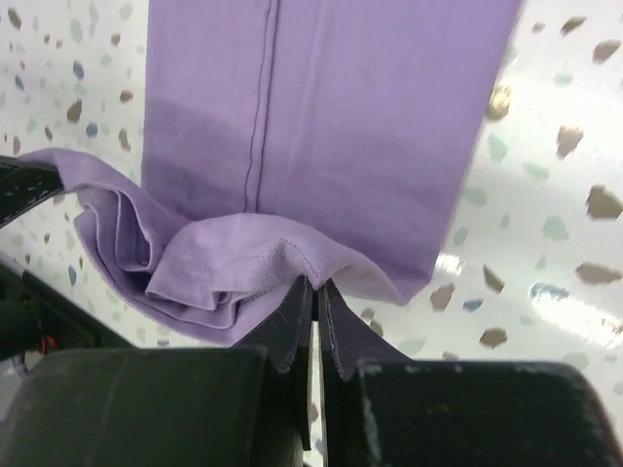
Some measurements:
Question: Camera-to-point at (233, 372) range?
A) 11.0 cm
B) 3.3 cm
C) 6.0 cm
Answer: B

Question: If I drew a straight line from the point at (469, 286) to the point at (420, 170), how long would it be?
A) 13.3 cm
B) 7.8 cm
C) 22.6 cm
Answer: B

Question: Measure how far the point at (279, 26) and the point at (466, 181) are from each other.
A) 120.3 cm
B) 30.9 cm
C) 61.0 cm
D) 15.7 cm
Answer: D

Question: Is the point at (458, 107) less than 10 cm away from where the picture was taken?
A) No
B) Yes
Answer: A

